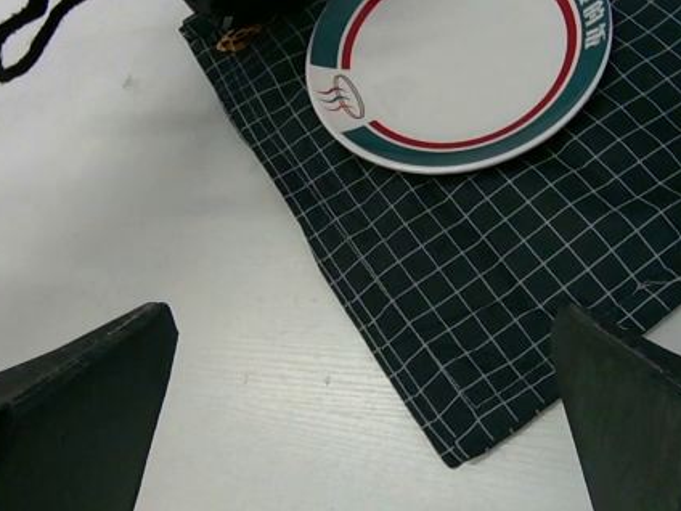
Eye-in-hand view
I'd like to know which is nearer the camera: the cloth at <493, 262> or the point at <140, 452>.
The point at <140, 452>, I think.

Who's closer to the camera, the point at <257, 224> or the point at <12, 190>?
It looks like the point at <257, 224> is nearer.

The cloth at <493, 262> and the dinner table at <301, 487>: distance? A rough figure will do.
Approximately 0.17 m.

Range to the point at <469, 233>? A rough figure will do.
It's roughly 0.37 m from the lens.

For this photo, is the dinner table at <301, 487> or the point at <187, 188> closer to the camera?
The dinner table at <301, 487> is the nearer one.

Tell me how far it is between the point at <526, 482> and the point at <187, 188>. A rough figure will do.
Best guess: 0.29 m.

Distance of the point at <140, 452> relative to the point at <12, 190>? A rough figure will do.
Looks like 0.45 m.

